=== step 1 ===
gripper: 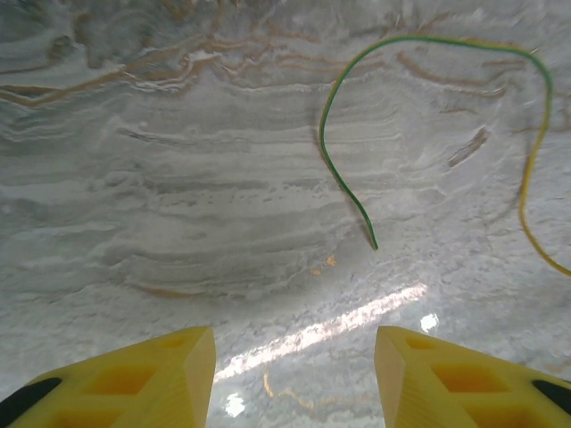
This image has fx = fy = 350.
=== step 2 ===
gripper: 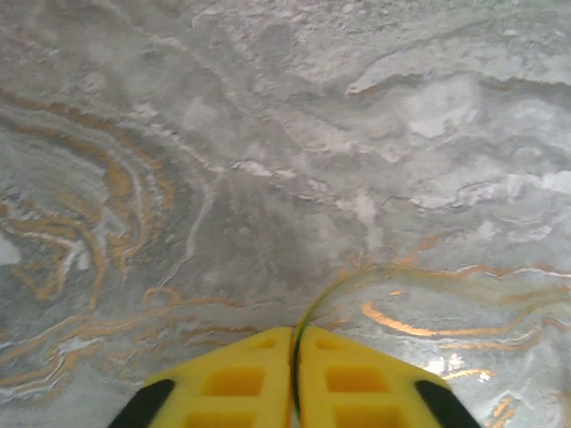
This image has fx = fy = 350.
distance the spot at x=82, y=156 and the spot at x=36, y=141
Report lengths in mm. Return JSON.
{"value_mm": 12}
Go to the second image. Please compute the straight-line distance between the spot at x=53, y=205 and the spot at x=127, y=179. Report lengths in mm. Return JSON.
{"value_mm": 20}
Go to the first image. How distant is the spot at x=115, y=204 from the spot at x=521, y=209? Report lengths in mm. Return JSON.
{"value_mm": 169}
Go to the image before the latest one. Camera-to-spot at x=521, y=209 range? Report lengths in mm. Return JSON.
{"value_mm": 156}
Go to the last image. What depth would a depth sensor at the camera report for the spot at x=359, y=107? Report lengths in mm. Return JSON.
{"value_mm": 98}
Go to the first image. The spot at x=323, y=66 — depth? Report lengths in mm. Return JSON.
{"value_mm": 134}
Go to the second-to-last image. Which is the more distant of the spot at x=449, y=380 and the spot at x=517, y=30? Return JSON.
{"value": "spot at x=517, y=30"}
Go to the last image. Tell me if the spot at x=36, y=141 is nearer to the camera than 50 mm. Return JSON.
{"value": false}
